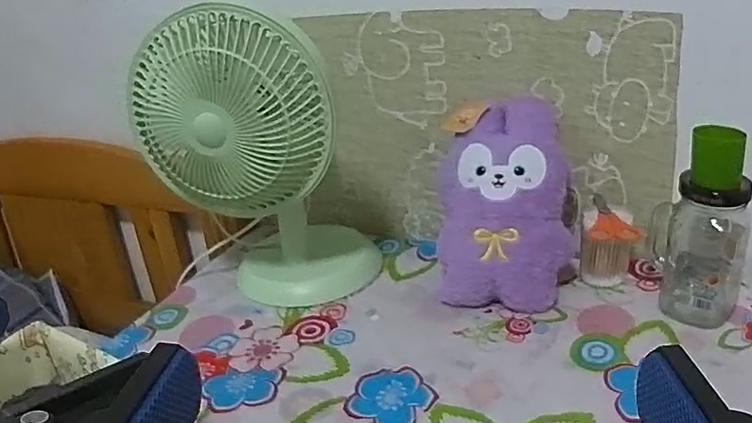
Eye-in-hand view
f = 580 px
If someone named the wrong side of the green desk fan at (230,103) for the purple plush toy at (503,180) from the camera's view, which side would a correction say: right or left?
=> Right
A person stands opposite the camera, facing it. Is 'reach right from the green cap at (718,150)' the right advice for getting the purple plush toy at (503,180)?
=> Yes
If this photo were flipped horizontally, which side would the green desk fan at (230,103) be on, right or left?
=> Right
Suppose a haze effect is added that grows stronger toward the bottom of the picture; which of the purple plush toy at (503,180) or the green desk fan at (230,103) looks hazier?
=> The purple plush toy
